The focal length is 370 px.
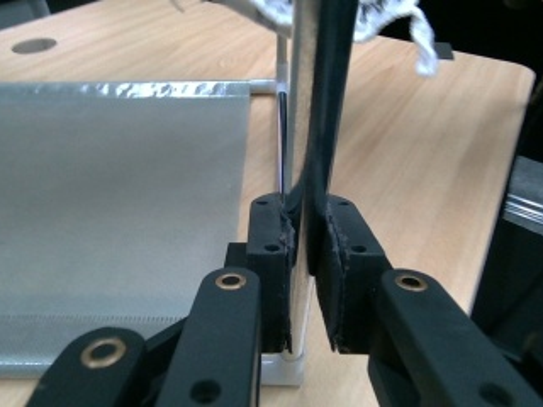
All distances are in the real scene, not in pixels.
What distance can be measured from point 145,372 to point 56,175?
242mm

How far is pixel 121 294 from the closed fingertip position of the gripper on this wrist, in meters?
0.121

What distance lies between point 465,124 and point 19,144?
36.4 cm

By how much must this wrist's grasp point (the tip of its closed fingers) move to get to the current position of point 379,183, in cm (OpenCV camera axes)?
(6.6, -2.0, 14.1)

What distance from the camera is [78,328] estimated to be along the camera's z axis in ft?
0.570

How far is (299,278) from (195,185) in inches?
6.61

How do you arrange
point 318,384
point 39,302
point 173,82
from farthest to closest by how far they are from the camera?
point 173,82 > point 39,302 > point 318,384

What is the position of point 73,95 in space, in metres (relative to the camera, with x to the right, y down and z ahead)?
(-0.188, -0.103, 0.342)

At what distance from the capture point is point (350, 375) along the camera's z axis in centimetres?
16.1

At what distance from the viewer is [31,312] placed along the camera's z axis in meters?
0.179

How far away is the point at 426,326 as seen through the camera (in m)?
0.060

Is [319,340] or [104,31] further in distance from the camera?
[104,31]

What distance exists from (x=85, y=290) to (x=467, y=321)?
183 millimetres

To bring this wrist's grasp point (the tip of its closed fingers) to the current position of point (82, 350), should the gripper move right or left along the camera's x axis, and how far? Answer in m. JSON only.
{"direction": "left", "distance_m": 0.037}

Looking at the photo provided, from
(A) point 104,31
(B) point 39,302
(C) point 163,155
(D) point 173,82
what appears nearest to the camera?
(B) point 39,302

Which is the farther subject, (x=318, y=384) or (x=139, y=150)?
(x=139, y=150)

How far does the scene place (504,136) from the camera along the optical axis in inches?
11.76

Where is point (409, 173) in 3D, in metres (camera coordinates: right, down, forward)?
(0.098, -0.021, 0.262)

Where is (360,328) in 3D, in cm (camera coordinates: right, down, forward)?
(1.9, 2.7, 8.0)

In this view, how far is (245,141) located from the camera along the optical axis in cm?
28.9

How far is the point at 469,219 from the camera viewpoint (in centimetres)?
23.1

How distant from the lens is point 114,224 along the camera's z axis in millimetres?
223

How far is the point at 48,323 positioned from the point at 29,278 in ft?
0.108

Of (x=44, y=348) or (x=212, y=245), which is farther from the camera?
(x=212, y=245)

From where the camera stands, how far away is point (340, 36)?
62 millimetres

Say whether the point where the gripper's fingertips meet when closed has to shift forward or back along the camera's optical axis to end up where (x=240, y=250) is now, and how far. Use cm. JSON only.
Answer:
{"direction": "back", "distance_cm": 2.4}

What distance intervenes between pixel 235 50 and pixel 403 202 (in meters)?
0.282
